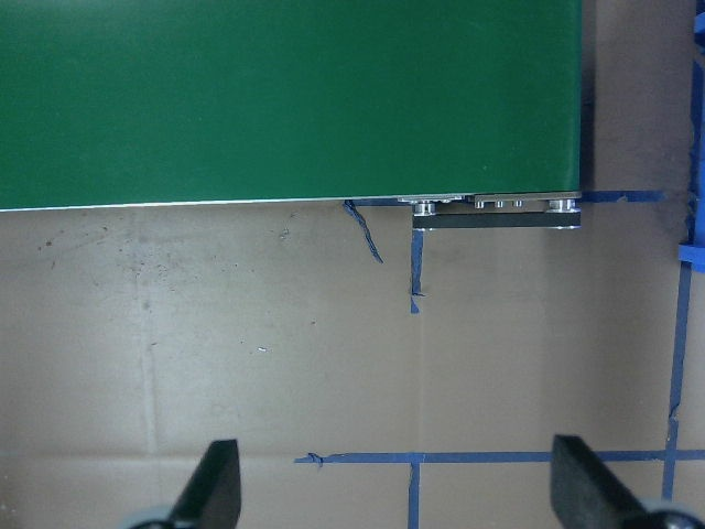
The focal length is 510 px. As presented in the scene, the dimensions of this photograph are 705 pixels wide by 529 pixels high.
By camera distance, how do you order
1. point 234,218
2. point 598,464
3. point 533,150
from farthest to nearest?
point 234,218 → point 533,150 → point 598,464

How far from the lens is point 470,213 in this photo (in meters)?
0.395

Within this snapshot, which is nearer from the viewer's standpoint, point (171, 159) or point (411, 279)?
point (171, 159)

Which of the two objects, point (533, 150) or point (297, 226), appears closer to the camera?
point (533, 150)

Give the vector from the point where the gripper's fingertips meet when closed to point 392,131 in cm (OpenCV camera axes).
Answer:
(1.6, -15.4, 21.2)

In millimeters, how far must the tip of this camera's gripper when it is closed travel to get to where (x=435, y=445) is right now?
341

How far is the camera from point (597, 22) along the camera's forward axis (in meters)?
0.426

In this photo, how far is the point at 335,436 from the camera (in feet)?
1.564

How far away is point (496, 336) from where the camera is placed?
462mm

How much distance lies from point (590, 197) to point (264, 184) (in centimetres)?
28.0

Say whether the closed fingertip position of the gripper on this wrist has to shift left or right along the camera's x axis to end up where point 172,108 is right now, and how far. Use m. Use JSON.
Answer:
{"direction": "left", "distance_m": 0.144}

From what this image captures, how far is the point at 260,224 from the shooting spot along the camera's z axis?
452mm

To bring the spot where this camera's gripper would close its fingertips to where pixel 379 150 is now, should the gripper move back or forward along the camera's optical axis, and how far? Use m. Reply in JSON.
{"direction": "forward", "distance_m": 0.213}

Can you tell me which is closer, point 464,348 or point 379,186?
point 379,186

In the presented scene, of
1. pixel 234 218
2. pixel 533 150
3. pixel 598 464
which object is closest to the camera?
pixel 598 464

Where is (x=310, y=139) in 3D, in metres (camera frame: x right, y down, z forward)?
(-0.033, -0.091, 0.373)

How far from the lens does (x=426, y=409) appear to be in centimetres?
47.2

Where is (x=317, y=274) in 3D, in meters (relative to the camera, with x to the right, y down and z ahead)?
(-0.033, 0.009, 0.457)

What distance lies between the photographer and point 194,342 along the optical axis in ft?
1.532

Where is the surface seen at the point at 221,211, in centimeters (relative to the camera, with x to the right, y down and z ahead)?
(-11.7, -4.7, 45.1)

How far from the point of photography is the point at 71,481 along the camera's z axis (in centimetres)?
48.6

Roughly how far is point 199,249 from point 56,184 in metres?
0.122

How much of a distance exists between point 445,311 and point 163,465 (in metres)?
0.302

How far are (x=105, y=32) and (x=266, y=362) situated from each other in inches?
11.52

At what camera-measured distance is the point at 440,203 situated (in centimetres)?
40.0

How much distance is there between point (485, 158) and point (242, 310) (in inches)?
9.68

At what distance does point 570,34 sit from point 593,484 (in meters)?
0.338
